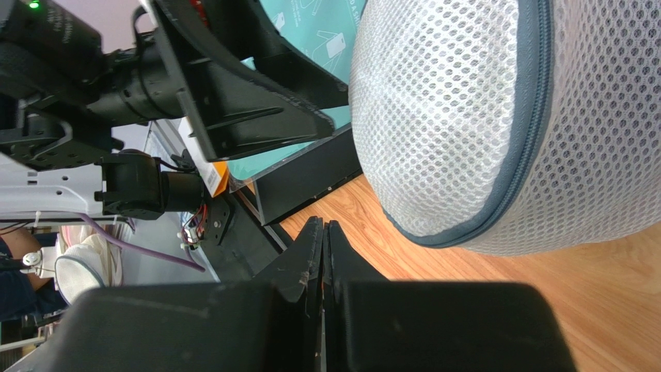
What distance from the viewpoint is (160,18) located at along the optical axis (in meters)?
0.178

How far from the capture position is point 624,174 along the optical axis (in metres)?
0.108

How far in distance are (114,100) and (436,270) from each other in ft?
0.917

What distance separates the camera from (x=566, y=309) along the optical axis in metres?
0.205

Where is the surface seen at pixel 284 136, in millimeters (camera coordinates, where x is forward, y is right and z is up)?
(215, -27, 32)

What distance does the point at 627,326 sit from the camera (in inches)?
7.33

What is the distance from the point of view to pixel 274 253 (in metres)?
0.410

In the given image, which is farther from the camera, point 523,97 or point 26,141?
point 26,141

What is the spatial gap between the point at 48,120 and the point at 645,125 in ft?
1.127

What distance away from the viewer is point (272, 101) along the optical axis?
204mm

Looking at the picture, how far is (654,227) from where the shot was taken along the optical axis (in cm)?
18.0

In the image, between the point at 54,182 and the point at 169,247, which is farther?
the point at 169,247

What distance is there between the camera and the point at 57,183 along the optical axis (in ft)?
1.255

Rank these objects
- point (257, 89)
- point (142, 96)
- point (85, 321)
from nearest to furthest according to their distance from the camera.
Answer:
point (85, 321) < point (257, 89) < point (142, 96)

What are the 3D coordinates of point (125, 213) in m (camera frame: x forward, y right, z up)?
(0.432, -0.262, -0.037)

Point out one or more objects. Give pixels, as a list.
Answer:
- bag [466,116]

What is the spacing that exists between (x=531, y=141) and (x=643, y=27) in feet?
0.131

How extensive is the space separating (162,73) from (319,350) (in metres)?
0.217
